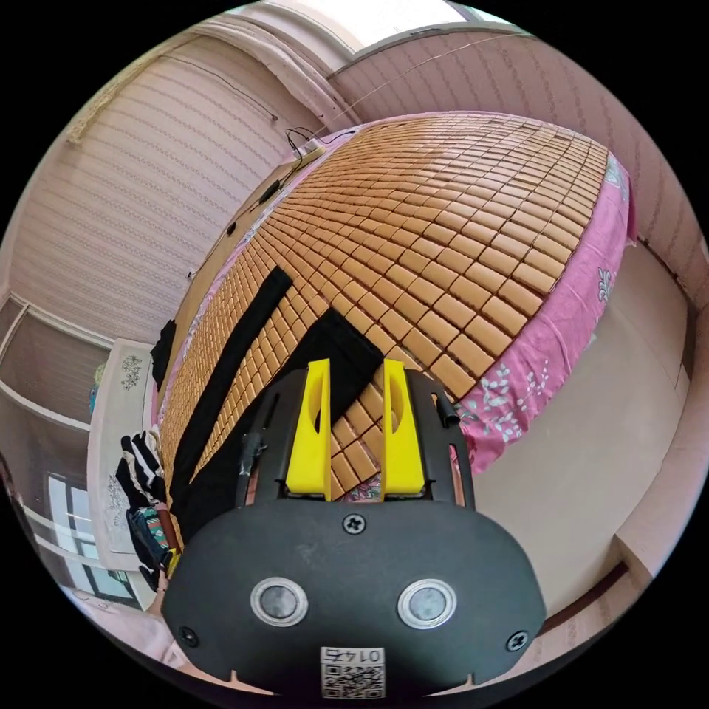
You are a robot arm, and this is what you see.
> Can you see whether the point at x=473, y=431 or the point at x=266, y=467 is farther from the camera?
point at x=473, y=431
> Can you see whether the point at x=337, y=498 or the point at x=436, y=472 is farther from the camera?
point at x=337, y=498
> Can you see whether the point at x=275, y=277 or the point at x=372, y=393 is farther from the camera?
point at x=275, y=277
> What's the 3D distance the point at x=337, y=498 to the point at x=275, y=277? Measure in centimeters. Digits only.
43
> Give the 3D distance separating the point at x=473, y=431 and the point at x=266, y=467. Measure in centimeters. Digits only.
17
